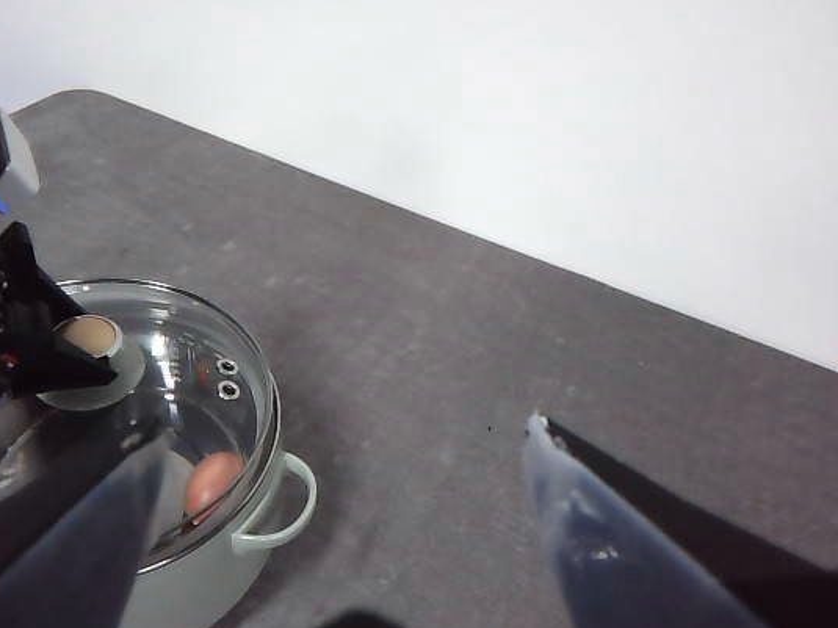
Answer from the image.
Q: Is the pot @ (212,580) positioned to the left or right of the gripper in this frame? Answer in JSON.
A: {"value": "left"}
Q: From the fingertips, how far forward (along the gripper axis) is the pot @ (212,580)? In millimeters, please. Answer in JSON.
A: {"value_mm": 245}
